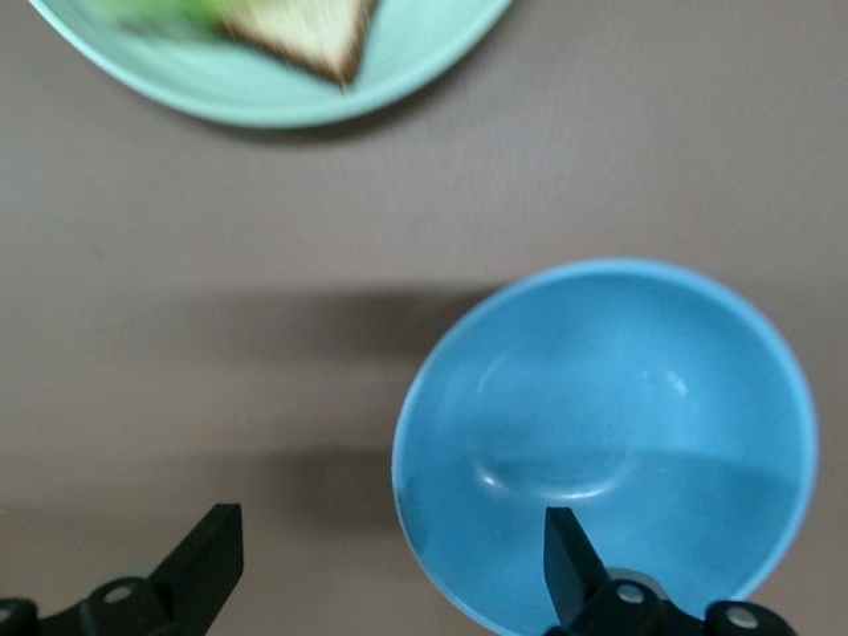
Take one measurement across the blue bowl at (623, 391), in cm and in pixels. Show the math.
Physical span ≈ 13.4 cm
Edge pixels: (393, 469), (813, 418)
Span in pixels = √((813 - 393)² + (469 - 418)²) = 423 px
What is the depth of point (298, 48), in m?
0.177
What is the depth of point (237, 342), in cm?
21.2
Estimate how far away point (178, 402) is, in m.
0.218
